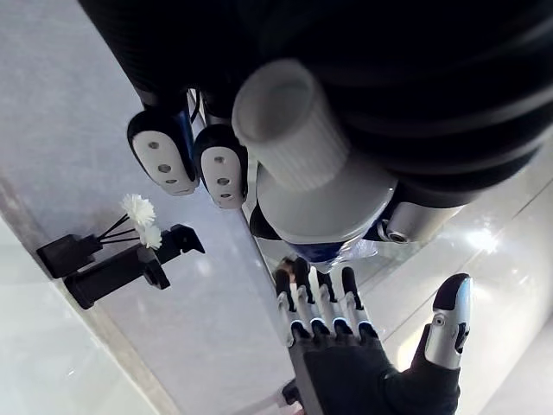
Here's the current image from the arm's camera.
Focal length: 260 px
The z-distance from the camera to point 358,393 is 0.162 m.
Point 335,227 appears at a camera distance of 0.071 m.
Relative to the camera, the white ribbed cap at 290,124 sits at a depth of 0.053 m.
